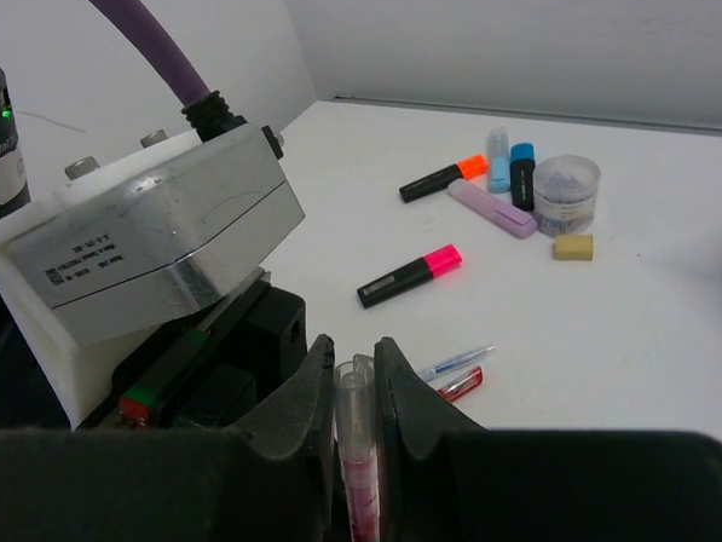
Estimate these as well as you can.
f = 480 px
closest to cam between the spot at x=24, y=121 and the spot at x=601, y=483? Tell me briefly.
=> The spot at x=601, y=483.
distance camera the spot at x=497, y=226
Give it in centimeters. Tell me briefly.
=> Somewhere near 49.2 centimeters.
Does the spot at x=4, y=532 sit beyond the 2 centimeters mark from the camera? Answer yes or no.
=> Yes.
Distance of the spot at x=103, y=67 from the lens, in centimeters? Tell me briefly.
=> Looks like 63.1 centimeters.
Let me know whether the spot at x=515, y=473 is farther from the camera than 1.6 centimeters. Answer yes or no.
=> Yes.
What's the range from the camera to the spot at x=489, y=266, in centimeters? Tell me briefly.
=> It's about 45.7 centimeters away.
